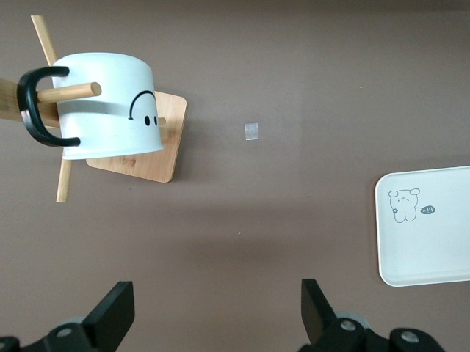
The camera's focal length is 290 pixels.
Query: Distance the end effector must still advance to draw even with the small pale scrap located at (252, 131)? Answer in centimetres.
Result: Roughly 37.6 centimeters
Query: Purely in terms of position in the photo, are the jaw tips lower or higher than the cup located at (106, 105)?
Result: Lower
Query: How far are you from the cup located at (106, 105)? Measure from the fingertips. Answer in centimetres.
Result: Roughly 17.6 centimeters
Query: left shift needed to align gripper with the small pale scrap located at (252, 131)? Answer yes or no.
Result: No
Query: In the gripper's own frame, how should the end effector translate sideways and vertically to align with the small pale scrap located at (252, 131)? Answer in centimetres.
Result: 3.7 centimeters to the right; 11.8 centimeters up
